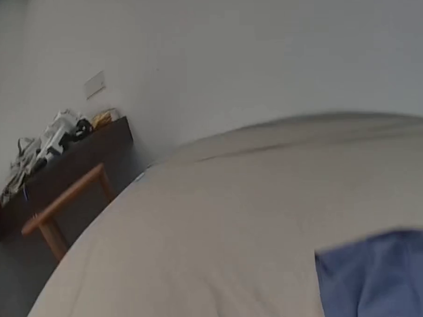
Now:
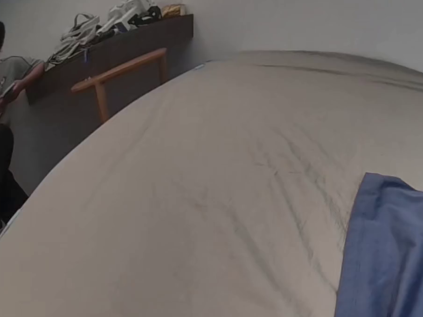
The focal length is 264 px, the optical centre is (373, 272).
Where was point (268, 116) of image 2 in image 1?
[197, 246]
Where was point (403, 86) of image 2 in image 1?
[362, 137]
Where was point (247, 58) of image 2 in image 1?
[187, 153]
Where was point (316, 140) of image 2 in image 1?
[256, 277]
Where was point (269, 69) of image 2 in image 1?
[207, 164]
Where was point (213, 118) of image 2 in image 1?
[137, 264]
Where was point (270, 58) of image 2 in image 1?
[210, 147]
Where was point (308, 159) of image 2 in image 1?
out of view
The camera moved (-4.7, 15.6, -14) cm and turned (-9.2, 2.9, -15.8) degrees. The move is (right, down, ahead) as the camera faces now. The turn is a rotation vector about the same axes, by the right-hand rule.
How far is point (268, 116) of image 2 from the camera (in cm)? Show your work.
Match in image 1: (197, 246)
Lens distortion: too large to triangulate
Estimated depth ≈ 46.8 cm
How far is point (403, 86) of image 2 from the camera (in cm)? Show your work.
Match in image 1: (362, 137)
Lens distortion: too large to triangulate
Estimated depth ≈ 79.3 cm
